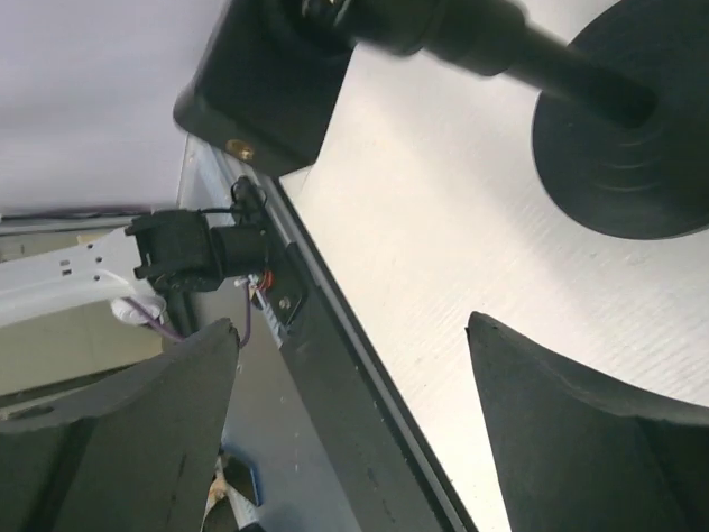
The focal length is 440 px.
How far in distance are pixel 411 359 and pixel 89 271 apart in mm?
317

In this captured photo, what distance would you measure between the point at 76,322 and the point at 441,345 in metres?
2.737

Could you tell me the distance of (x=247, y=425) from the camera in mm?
691

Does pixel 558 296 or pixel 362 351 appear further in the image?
pixel 362 351

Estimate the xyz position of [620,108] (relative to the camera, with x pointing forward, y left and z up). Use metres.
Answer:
(0.192, -0.118, 0.070)

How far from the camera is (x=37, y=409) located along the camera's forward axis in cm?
7.8

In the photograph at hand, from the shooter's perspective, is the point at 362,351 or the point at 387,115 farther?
the point at 362,351

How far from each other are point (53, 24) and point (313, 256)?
16.83 inches

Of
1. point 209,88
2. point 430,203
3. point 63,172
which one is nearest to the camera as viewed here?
point 209,88

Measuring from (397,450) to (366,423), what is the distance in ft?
0.145

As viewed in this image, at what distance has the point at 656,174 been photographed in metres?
0.198

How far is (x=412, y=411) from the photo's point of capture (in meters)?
0.373

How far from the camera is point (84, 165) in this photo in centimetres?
68.9

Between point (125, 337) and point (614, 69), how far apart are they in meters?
2.852

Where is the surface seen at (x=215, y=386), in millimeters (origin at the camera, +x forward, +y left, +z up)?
(125, 40, -35)

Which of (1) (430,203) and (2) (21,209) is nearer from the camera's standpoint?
(1) (430,203)

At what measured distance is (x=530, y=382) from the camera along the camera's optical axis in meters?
0.097

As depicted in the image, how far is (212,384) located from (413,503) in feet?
1.077

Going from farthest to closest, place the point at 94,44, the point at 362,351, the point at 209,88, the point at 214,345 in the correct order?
1. the point at 94,44
2. the point at 362,351
3. the point at 209,88
4. the point at 214,345

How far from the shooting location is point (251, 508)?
72.0 cm

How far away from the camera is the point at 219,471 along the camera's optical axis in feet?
2.562

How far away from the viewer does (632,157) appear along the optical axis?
8.07 inches

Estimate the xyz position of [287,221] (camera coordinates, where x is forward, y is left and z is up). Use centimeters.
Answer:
(50.8, 7.7, 5.1)
